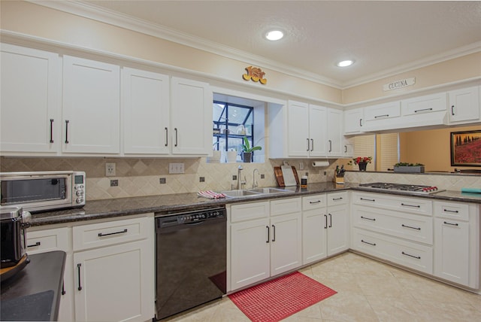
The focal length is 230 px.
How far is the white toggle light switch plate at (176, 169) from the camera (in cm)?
258.9
